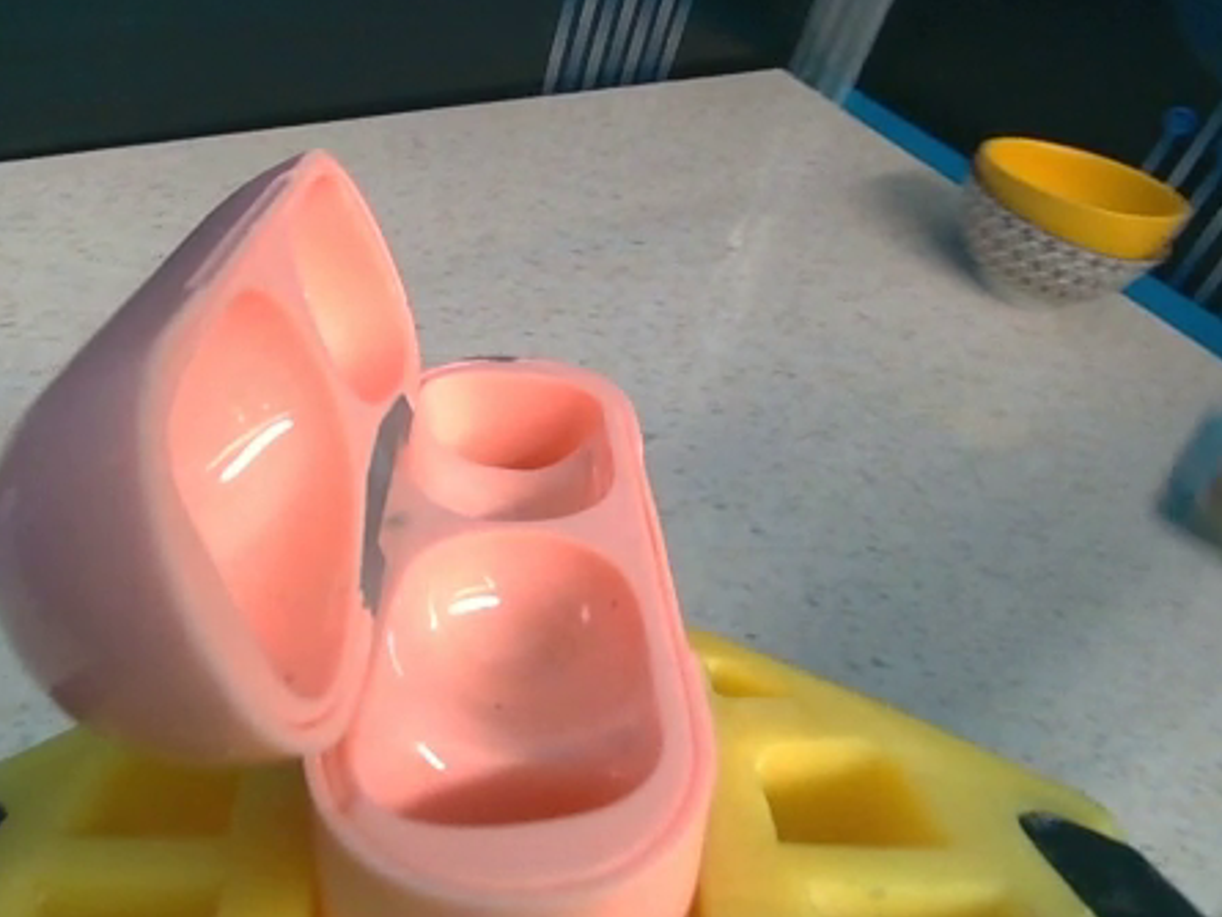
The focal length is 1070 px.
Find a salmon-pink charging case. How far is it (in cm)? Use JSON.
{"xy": [275, 542], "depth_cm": 6.2}
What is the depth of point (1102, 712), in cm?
40.0
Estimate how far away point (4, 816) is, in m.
0.065
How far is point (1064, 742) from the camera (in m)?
0.385
